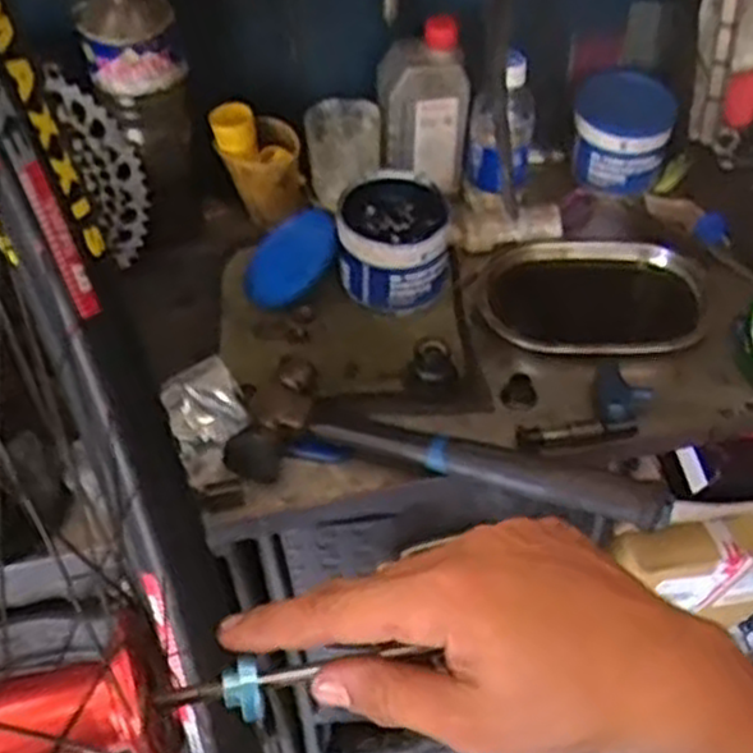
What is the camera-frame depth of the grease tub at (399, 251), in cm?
86.3
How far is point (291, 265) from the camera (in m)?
0.873
